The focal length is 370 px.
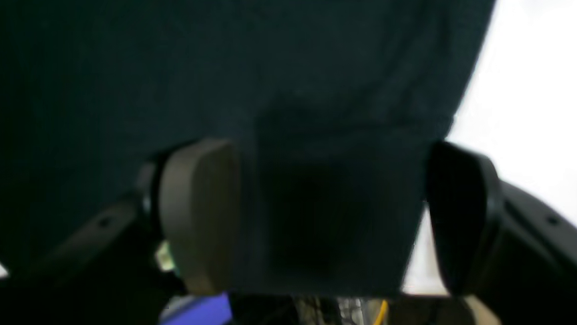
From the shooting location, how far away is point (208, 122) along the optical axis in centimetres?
15.9

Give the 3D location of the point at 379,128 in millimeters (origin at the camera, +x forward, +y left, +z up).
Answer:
(140, -36, 13)

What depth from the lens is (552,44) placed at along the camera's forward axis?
0.436ft

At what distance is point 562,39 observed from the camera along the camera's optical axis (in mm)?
131

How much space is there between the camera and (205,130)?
6.30 inches

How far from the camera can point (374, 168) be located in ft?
0.470

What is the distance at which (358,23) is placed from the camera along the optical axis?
134 mm

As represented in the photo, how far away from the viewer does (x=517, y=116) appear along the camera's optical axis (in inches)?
5.58

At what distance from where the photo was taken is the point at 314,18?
139mm

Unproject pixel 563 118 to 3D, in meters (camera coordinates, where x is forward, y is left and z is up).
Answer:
(0.135, -0.110, 0.018)

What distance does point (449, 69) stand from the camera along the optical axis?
146mm

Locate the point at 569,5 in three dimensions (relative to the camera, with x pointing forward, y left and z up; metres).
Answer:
(0.129, -0.105, 0.059)
